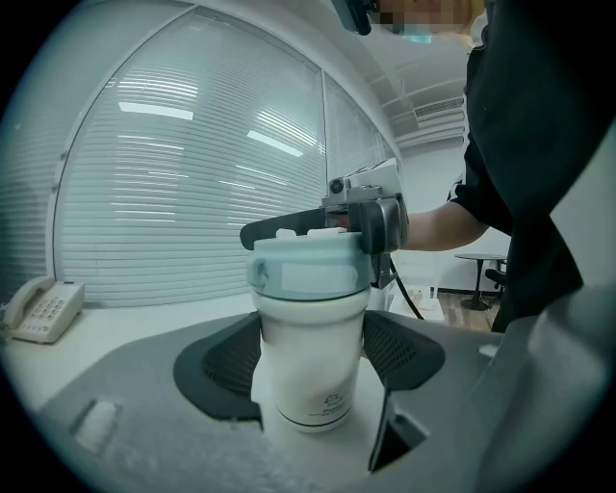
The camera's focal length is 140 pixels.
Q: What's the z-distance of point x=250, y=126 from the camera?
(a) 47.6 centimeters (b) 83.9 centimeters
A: a
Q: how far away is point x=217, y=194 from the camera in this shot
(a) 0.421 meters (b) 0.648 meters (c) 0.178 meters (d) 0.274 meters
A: a
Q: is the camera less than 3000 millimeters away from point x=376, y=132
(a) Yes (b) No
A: a
